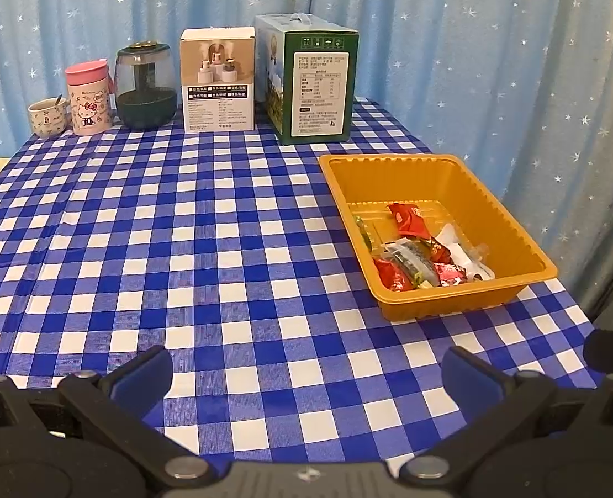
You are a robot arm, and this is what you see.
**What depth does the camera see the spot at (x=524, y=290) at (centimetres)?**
44.6

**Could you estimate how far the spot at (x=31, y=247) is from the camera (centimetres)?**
45.0

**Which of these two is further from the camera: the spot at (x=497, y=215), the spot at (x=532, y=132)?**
spot at (x=532, y=132)

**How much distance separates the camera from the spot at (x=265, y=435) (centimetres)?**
30.2

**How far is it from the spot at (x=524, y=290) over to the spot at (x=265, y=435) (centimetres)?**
34.1

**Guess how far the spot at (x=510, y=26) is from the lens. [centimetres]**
84.0

